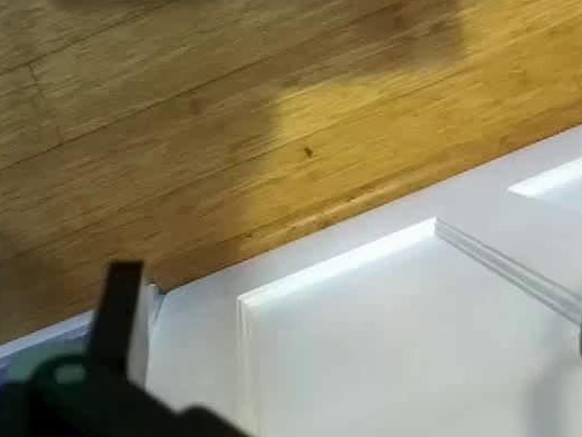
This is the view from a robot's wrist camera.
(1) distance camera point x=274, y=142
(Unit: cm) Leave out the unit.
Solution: 116.3
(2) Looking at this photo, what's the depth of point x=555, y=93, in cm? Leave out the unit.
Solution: 117.6
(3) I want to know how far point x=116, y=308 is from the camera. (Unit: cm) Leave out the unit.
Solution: 13.6
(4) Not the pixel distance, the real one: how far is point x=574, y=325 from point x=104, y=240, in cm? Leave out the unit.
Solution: 75.7
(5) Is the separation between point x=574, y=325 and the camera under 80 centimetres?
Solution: Yes
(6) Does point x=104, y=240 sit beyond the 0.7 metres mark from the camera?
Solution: Yes
